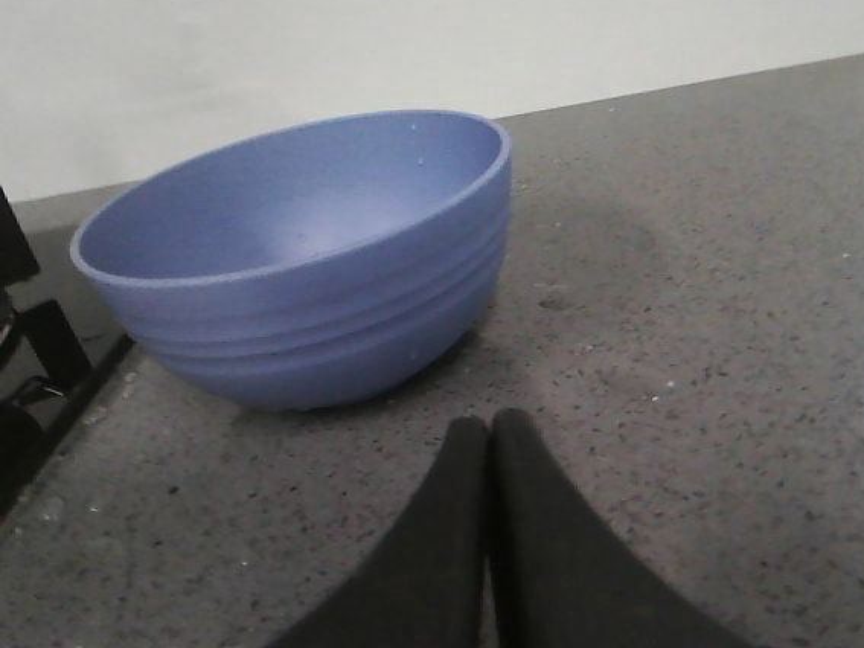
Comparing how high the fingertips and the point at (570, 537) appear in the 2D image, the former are higher.
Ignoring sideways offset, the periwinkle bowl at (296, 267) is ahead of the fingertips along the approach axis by 0.081 m.
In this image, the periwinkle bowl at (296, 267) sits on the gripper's left.
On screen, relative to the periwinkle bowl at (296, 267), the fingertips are lower.
